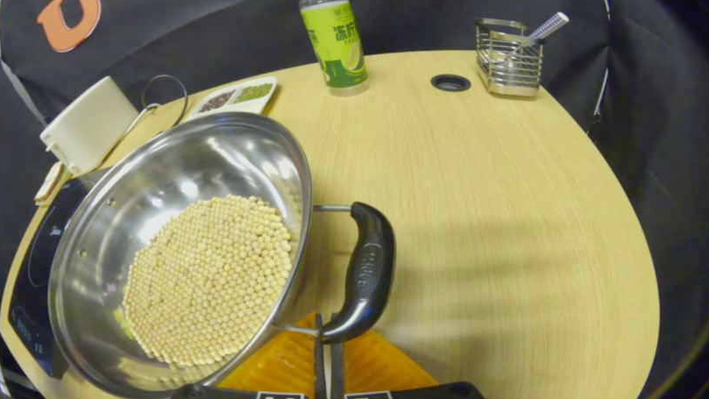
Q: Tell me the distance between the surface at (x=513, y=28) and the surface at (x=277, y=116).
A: They're about 39.3 centimetres apart.
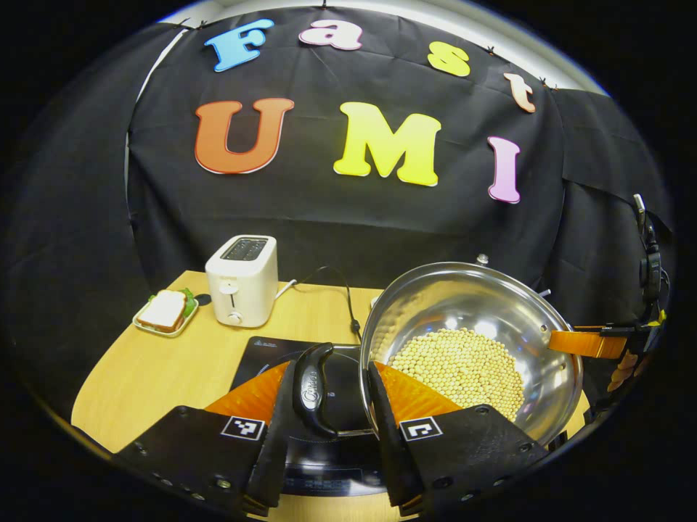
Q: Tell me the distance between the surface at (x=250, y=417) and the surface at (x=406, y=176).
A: They're about 76.1 centimetres apart.
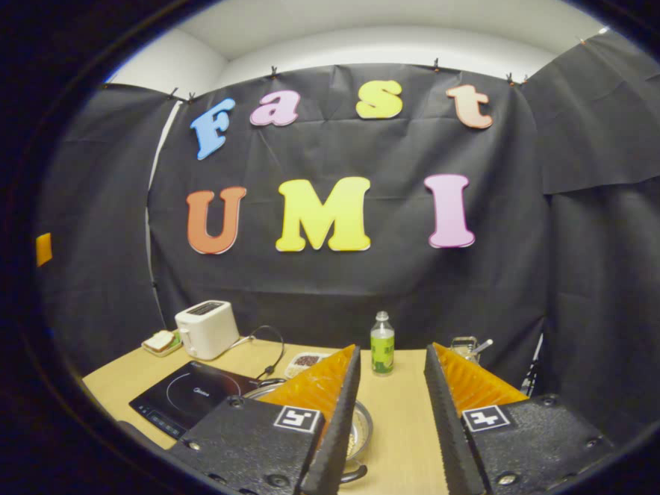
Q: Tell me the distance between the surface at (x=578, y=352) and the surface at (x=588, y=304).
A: They're about 19.1 centimetres apart.
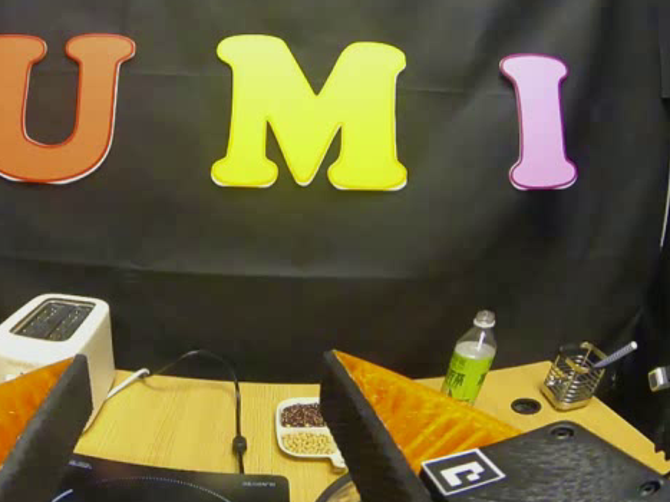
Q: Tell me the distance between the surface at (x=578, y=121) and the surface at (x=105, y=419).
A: They're about 101.9 centimetres apart.
